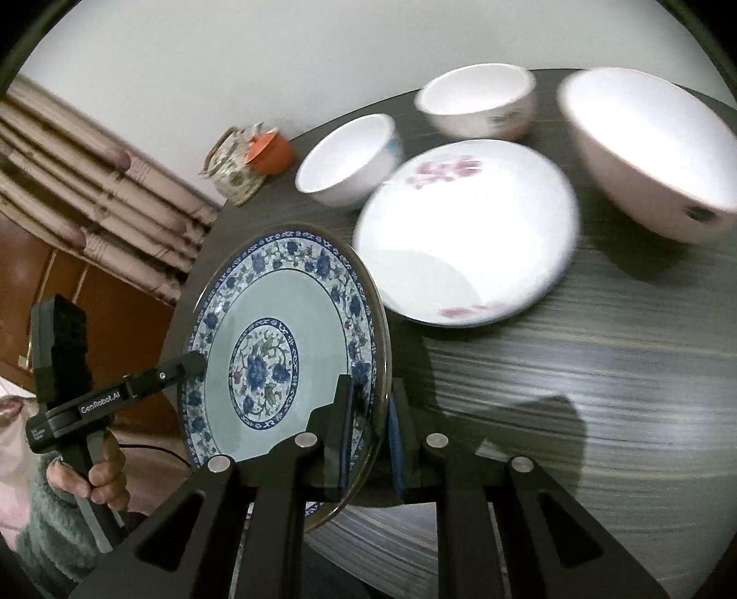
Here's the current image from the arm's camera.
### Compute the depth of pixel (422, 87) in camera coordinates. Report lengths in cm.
33.8 cm.

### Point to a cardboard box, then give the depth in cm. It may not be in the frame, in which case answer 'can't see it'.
can't see it

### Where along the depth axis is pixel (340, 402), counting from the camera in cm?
9.9 cm.

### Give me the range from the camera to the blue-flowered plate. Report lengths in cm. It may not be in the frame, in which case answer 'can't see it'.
18.6 cm.

